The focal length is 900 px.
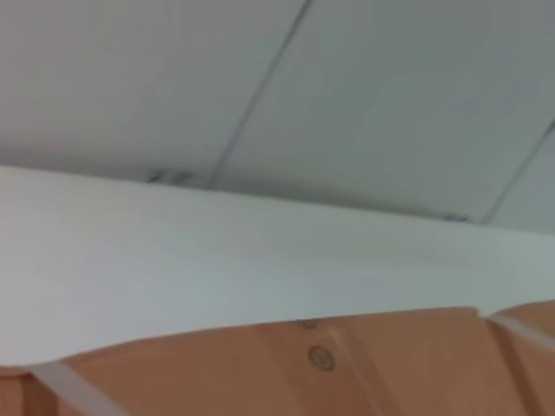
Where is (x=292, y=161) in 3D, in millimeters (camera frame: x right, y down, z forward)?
(11, -33, 639)

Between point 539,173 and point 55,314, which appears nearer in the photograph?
point 55,314

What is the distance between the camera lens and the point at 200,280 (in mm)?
510

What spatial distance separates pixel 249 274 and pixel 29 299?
0.479ft

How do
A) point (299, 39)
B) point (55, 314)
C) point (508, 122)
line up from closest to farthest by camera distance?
point (55, 314), point (299, 39), point (508, 122)

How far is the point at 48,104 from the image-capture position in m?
0.52

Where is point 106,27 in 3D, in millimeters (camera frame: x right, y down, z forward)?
(-94, -100, 503)

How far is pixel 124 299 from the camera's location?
46.4cm

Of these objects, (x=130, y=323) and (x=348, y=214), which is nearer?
(x=130, y=323)

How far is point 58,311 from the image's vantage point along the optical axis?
43.4cm

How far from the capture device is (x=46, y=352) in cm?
40.6

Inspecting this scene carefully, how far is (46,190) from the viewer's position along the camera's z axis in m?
0.52

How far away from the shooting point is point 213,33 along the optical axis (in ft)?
1.77

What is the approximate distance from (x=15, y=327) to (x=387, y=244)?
0.32 meters

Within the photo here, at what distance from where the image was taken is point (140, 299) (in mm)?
470

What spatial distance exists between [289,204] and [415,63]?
13.4cm

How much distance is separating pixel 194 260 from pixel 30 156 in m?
0.11

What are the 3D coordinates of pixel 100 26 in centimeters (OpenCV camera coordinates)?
(-9.7, -10.0, 50.1)

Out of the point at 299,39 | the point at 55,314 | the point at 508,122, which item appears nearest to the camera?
the point at 55,314

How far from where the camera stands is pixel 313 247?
605 mm

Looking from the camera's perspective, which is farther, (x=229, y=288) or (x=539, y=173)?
(x=539, y=173)

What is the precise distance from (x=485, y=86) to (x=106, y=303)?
14.57 inches

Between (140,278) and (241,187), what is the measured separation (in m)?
0.17
